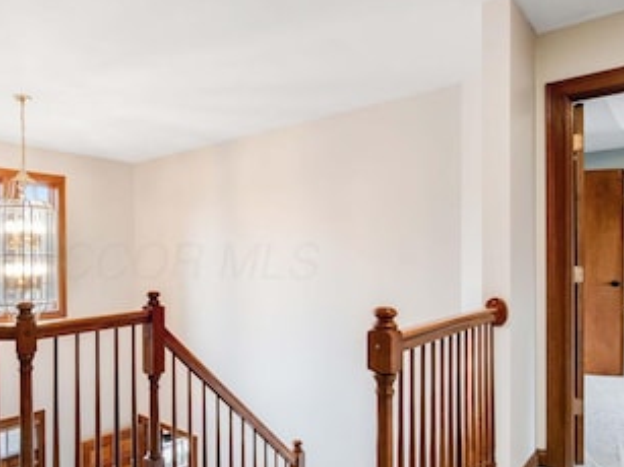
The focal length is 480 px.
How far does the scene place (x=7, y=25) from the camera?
2.11m

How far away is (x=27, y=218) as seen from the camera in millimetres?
3215

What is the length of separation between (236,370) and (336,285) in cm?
141

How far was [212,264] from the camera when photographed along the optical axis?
4.83 meters

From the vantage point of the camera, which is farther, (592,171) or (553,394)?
(592,171)

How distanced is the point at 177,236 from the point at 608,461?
12.5ft

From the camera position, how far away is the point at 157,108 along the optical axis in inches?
140

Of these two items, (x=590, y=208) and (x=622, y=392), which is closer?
(x=622, y=392)

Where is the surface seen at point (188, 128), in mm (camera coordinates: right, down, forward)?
(-1147, -930, 4194)

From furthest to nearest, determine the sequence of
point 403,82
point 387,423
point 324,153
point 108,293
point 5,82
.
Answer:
point 108,293 → point 324,153 → point 403,82 → point 5,82 → point 387,423

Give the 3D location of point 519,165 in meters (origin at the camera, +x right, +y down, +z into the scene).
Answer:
(0.90, -0.31, 2.60)

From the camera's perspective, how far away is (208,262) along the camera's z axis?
4.86 meters

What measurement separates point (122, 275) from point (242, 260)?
160cm

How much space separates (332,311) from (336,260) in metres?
0.43

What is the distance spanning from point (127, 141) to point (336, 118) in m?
1.96

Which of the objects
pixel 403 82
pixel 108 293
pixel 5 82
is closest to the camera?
pixel 5 82

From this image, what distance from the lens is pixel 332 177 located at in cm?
417

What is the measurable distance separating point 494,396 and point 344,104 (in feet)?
7.74

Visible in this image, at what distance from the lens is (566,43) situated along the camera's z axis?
290 cm

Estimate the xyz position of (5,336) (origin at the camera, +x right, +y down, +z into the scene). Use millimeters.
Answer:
(-1127, 377, 1521)

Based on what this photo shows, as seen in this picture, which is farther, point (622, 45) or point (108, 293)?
point (108, 293)

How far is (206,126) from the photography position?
4176 millimetres

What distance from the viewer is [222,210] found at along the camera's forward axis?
474cm
